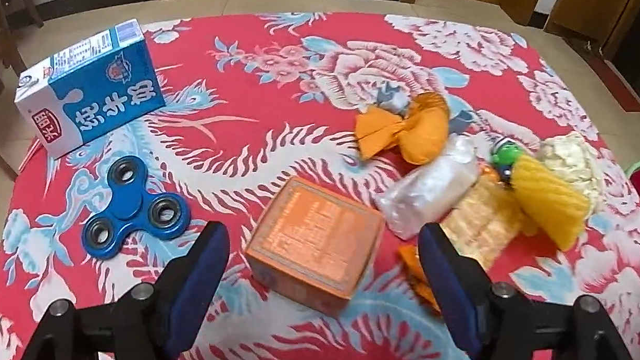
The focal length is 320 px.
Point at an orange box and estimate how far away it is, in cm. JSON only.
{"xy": [312, 245], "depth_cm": 12.6}
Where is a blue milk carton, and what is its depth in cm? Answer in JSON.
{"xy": [95, 85], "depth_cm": 17.6}
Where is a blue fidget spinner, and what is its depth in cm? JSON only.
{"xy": [162, 215], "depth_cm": 16.7}
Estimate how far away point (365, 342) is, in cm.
14.0
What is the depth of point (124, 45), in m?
0.174
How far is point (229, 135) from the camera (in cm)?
21.7
